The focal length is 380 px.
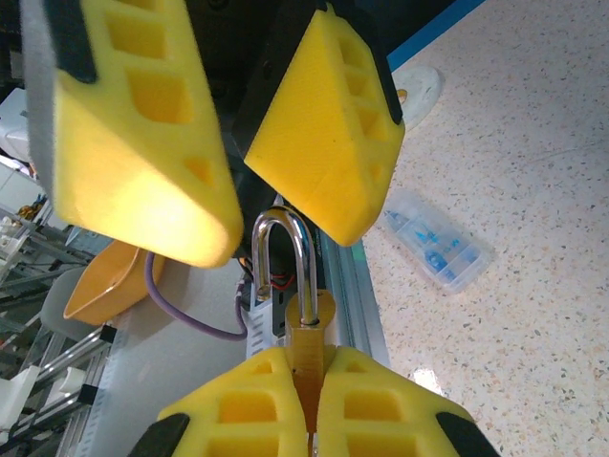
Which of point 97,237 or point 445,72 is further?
point 97,237

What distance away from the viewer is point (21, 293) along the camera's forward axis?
10.348 ft

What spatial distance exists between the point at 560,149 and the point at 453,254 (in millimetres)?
124

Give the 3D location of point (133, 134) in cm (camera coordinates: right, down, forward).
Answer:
(-2.8, -1.5, 6.0)

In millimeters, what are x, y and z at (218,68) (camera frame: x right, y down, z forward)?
(-30, -55, 129)

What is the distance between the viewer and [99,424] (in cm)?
57.3

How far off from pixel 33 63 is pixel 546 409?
0.924ft

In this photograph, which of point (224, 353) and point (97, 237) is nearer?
point (224, 353)

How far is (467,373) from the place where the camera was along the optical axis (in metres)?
0.259

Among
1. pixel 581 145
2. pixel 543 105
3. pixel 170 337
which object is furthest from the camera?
pixel 170 337

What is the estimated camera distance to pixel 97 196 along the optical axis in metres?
0.068

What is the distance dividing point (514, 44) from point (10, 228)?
11.814 feet

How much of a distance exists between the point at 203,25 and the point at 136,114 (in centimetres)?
6.7

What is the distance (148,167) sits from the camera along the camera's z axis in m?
0.061

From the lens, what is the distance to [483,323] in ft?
0.888

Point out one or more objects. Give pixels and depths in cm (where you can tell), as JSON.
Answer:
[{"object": "small brass padlock", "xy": [307, 329], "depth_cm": 7.8}, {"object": "clear plastic box", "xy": [437, 250]}]

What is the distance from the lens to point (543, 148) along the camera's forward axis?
12.36 inches

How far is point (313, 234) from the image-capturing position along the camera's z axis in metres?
0.453
